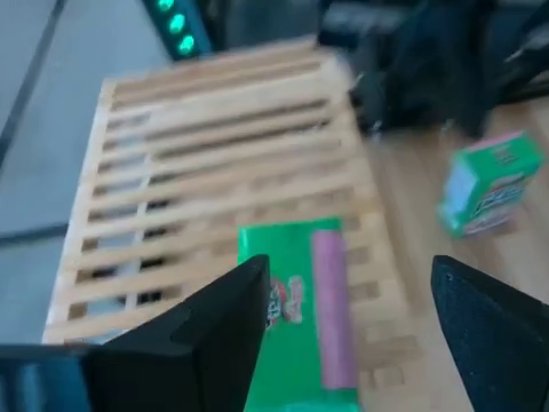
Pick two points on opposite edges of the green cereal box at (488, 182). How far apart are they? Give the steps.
Real size ~ 11.1 cm
Edges: (442, 202), (541, 161)
Apparent size = sqrt((541 - 442)**2 + (202 - 161)**2) = 107 px
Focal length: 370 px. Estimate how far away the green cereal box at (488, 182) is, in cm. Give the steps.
Distance = focal length * real size / apparent size = 370 * 11.1 / 107 = 38.4 cm
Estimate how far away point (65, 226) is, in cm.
159.4
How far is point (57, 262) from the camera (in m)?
1.50
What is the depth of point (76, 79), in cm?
215.5
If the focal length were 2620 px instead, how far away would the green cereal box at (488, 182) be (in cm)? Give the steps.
Distance = focal length * real size / apparent size = 2620 * 11.1 / 107 = 271.8 cm
